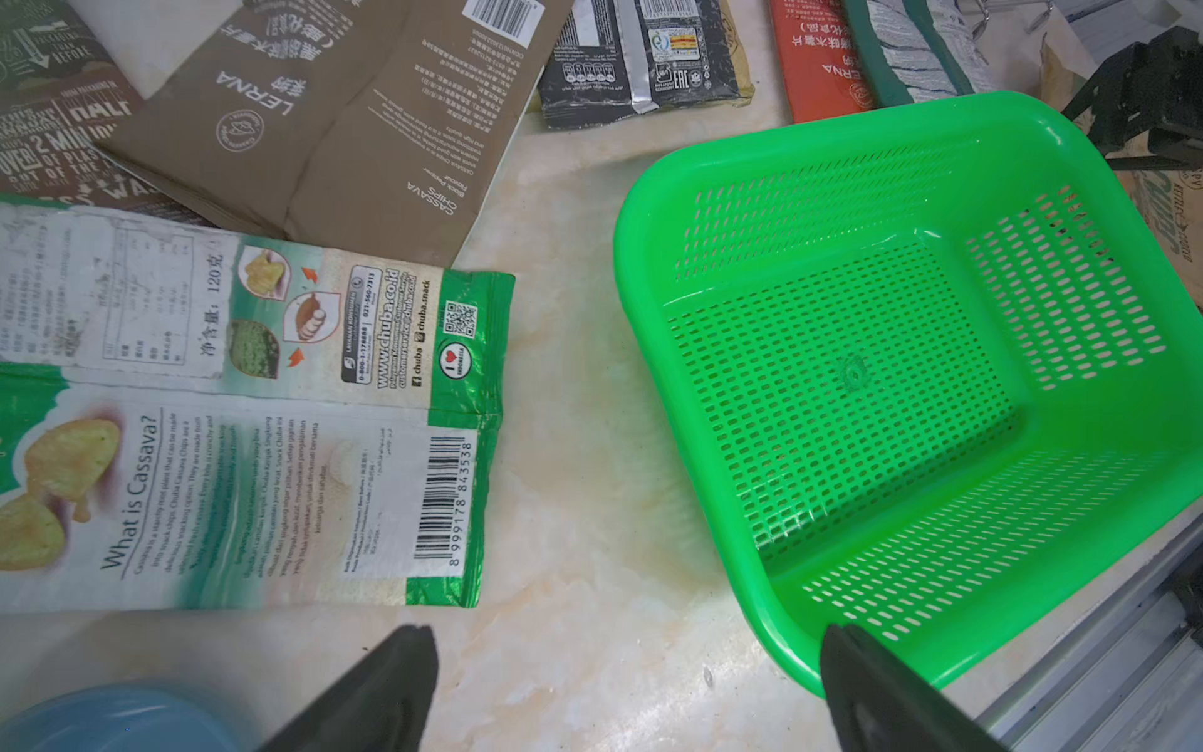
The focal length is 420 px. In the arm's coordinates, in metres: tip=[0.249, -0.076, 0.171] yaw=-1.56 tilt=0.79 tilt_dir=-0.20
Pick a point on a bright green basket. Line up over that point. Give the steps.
Bright green basket: at (916, 322)
Going straight down, the gripper lands at: (556, 570)
Error right in the picture ≈ 0.280 m
Error up in the picture ≈ 0.169 m
Picture right, in the arm's axes = (cos(yaw), sin(yaw)) = (cos(-1.56), sin(-1.56)) = (0.011, -1.000)
Picture up, in the arm's axes = (-sin(yaw), cos(yaw)) = (1.000, 0.011)
Move = error right × picture right + error up × picture up = 0.280 × (0.011, -1.000) + 0.169 × (1.000, 0.011) = (0.172, -0.278) m
Goal = tip + move = (0.249, -0.076) + (0.172, -0.278) = (0.421, -0.354) m
Distance to move = √(0.172² + (-0.278)²) = 0.327 m
Lined up to begin with (within 0.02 m)? 0.327 ≥ 0.02, so no
